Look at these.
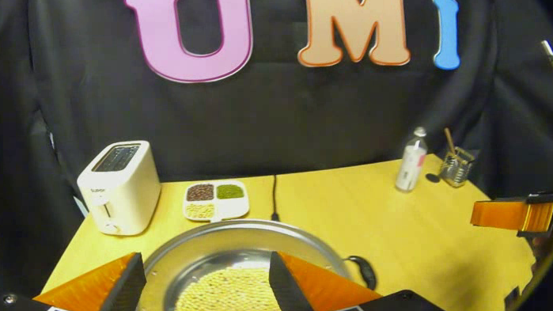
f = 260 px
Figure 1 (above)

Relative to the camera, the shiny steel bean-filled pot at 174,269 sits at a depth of 0.308 m.
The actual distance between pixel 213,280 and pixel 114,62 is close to 0.572 m.
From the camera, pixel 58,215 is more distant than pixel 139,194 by 0.079 m.
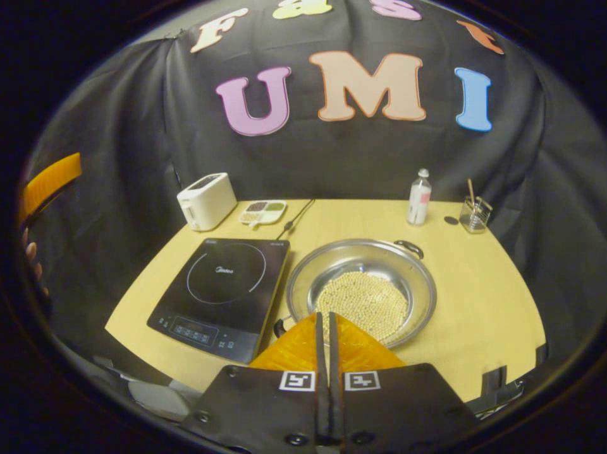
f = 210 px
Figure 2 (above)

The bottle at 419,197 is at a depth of 0.517 m.
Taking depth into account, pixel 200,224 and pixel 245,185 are 0.263 m apart.
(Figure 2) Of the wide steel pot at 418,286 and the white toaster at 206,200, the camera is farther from the white toaster.
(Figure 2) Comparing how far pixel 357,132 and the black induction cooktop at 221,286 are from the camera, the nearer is the black induction cooktop at 221,286.
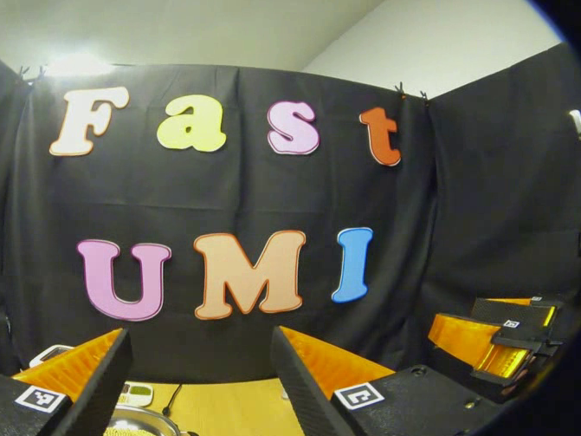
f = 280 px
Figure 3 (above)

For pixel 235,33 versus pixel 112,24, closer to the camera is pixel 112,24.
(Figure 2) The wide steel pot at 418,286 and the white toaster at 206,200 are 0.668 m apart.
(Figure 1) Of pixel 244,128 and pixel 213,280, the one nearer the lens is pixel 213,280.
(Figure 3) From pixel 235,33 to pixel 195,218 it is 1.728 m.
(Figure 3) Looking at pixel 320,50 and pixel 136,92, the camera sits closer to pixel 136,92.
